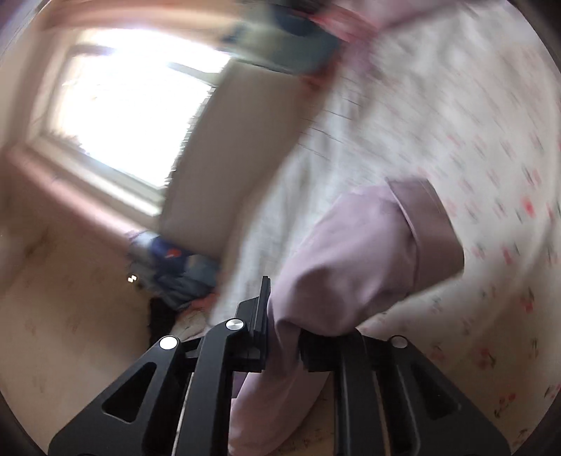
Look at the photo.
Relative to the camera, the point at (329, 125) sits at a depth of 43.8 centimetres.
Relative to the camera, the point at (120, 118) sits at a depth of 87.1 centimetres.
Measured point to point, the point at (197, 242) and the point at (176, 306) are 37.4 centimetres apart.
